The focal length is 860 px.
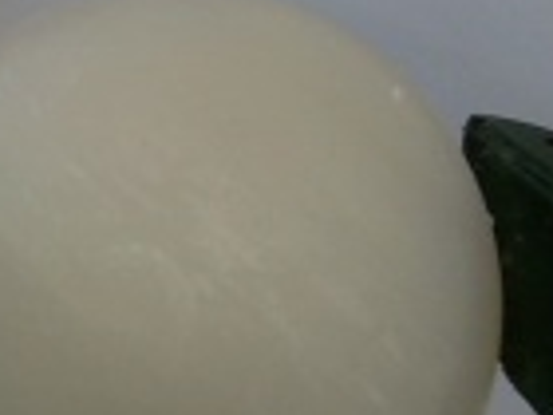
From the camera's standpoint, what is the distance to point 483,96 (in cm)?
21.6

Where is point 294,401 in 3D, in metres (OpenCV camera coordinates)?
(0.001, 0.016, 0.077)

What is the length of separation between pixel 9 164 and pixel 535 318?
0.052m

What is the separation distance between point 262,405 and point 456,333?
0.77 inches

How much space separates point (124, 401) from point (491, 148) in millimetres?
46

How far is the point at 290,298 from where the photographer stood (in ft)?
0.254

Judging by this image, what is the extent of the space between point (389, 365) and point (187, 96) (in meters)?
0.029

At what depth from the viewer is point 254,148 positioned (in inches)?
3.13

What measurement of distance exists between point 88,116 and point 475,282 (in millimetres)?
40

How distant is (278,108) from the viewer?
8.1 centimetres

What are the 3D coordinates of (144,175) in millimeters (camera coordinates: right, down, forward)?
(-12, -3, 77)

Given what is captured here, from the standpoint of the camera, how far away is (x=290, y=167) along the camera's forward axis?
0.080 meters

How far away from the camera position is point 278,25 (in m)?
0.086

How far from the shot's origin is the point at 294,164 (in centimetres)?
8.0

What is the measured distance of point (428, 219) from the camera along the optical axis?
3.34 inches

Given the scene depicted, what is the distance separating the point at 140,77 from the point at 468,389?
4.1 centimetres

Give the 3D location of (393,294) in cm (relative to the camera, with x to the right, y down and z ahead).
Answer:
(1.0, 0.7, 8.1)

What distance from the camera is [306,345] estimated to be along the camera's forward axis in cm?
7.7
